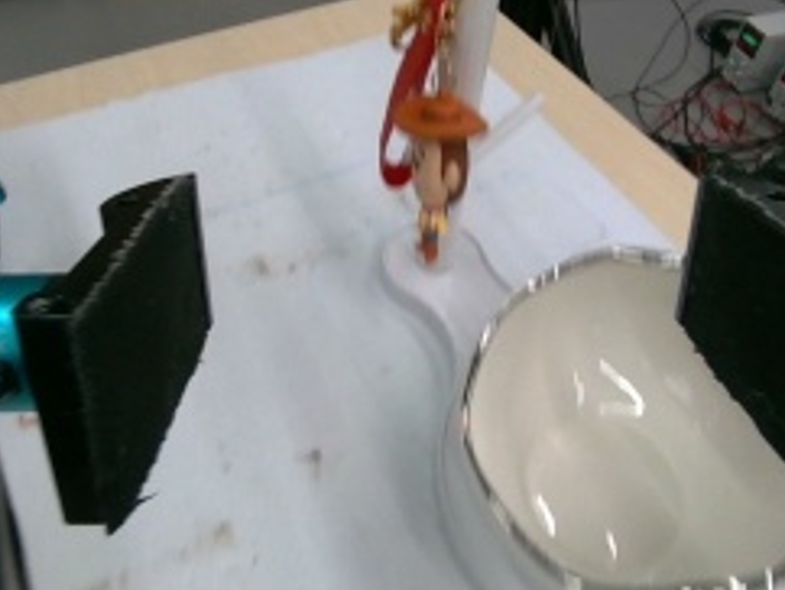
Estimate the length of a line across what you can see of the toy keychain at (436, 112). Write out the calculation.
Actual size ≈ 3.7 cm
Edge pixels: (386, 108), (480, 117)
Apparent size = √((480 − 386)² + (117 − 108)²) = 94 px
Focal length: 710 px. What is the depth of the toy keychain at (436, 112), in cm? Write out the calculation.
Distance from the camera = focal length × actual size / apparent size = 710 × 3.7 / 94 = 27.9 cm
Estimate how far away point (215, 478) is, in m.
0.314
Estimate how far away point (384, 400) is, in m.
0.343
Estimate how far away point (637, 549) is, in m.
0.283
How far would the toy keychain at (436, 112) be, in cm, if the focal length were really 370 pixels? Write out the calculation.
Distance from the camera = focal length × actual size / apparent size = 370 × 3.7 / 94 = 14.6 cm
